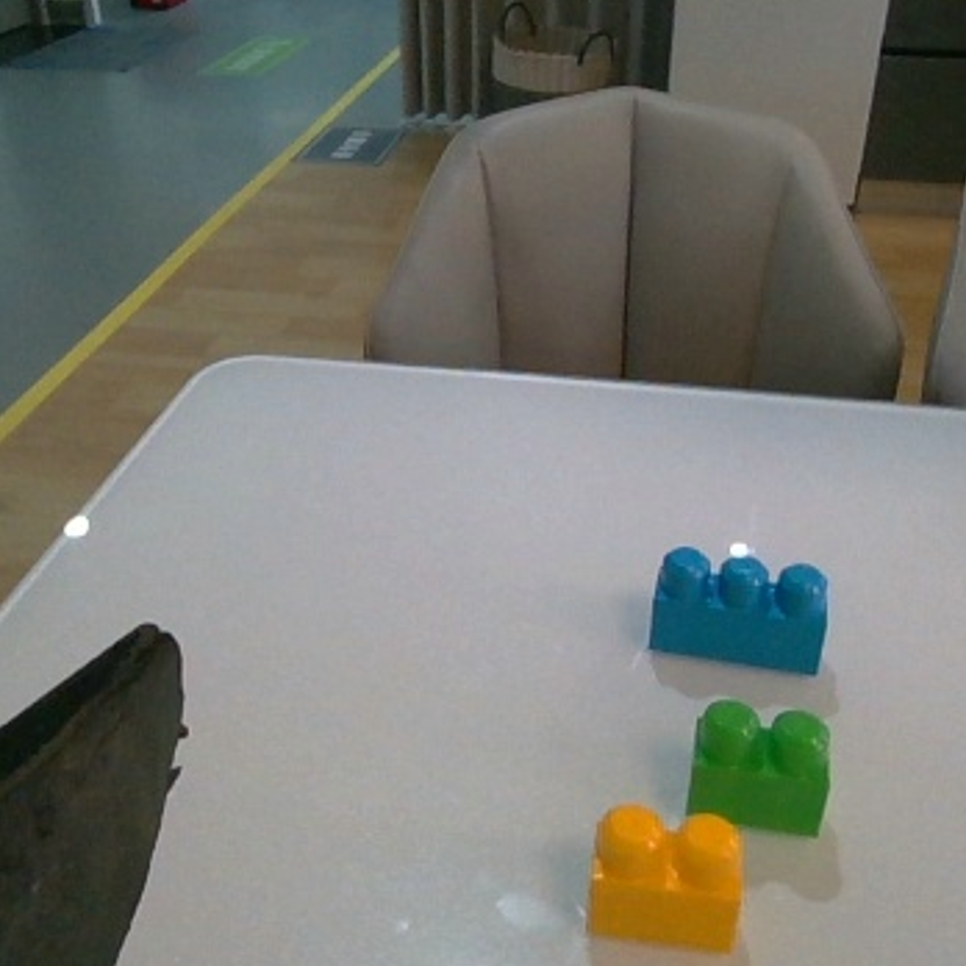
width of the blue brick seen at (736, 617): 6.2 centimetres
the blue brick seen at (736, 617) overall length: 9.2 centimetres
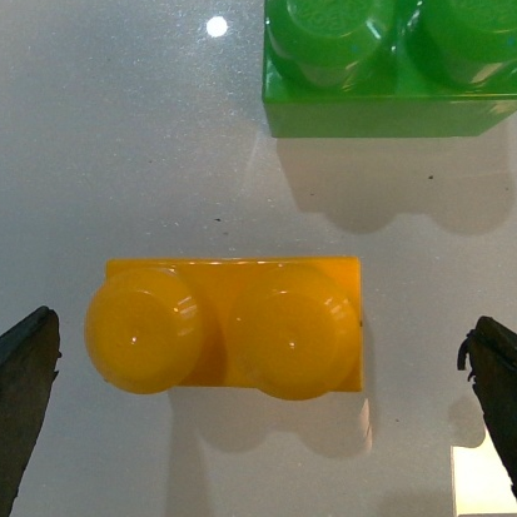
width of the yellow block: 2.9 centimetres
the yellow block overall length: 5.6 centimetres
